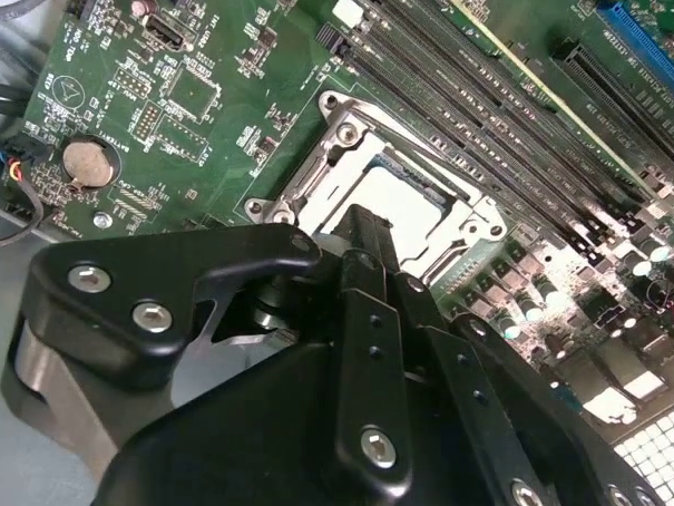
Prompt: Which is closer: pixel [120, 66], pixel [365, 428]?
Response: pixel [365, 428]

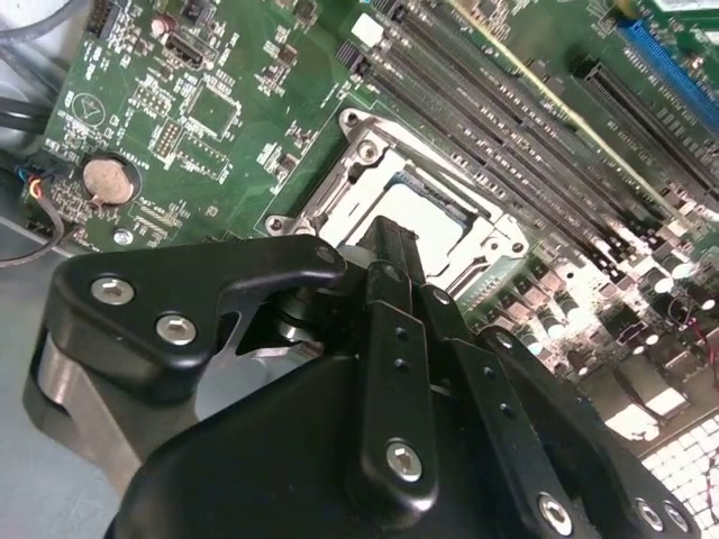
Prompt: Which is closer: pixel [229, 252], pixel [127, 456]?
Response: pixel [127, 456]

